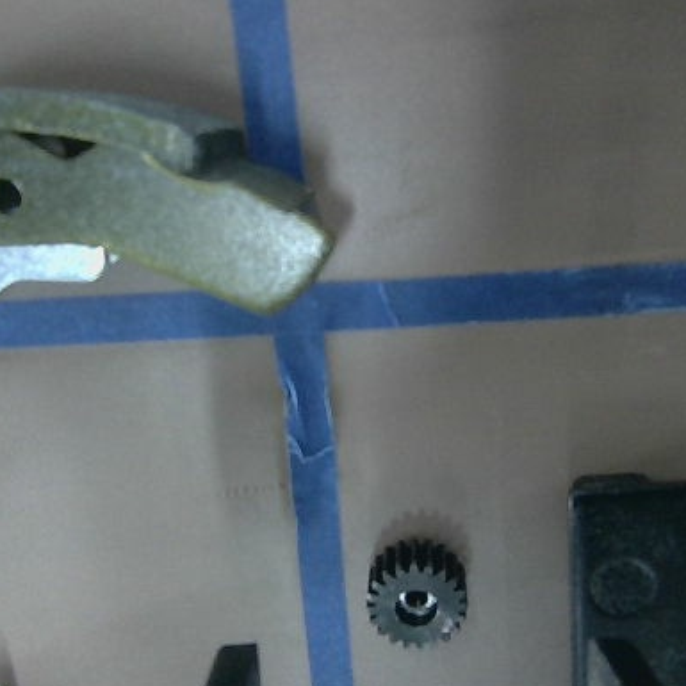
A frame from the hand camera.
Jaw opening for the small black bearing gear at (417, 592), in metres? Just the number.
0.021

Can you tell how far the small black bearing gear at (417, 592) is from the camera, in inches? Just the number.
7.0

